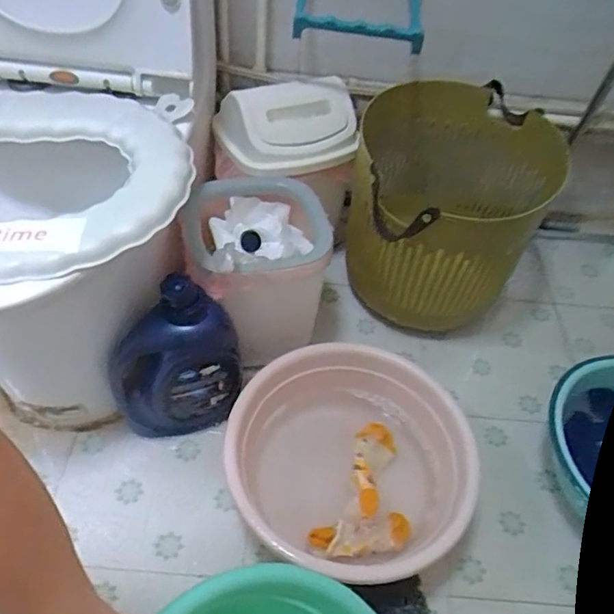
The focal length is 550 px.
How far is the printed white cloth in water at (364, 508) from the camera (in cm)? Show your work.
Edges: (388, 429), (327, 557)
Real size ≈ 21.5 cm
Size in the image = √((388 - 327)² + (557 - 429)²) = 142 px
Depth = focal length × real size / size in the image = 550 × 21.5 / 142 = 83.3 cm
